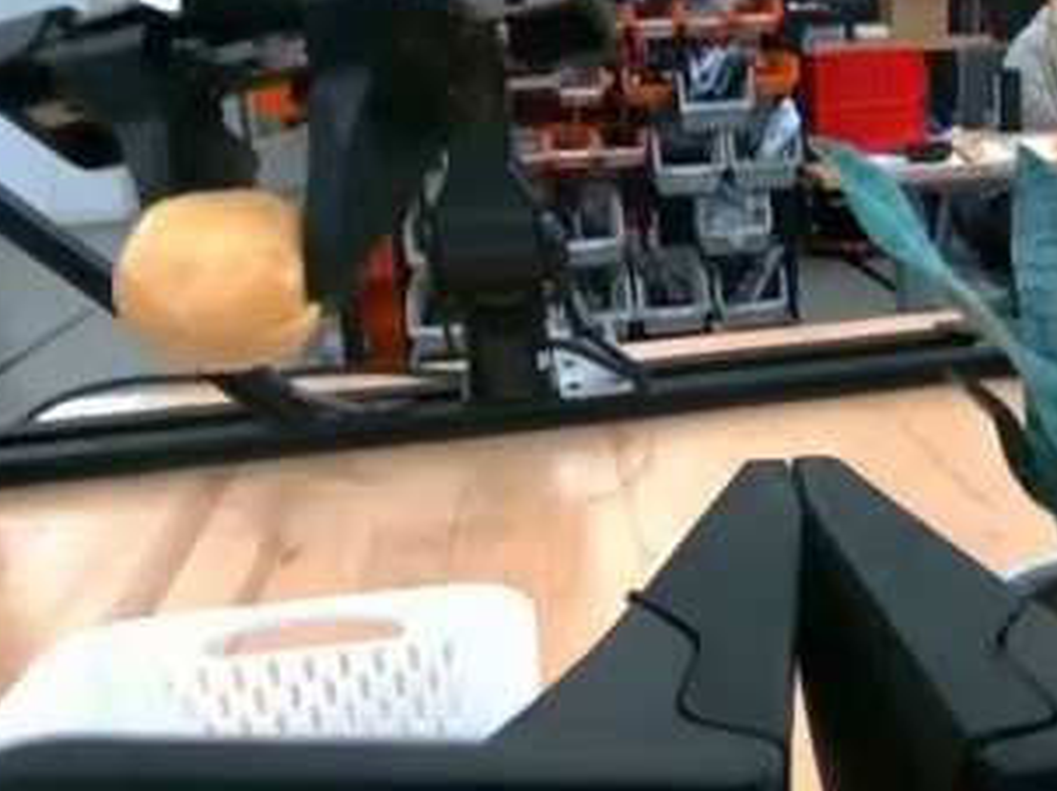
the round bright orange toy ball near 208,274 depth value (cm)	26
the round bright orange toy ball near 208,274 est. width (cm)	4
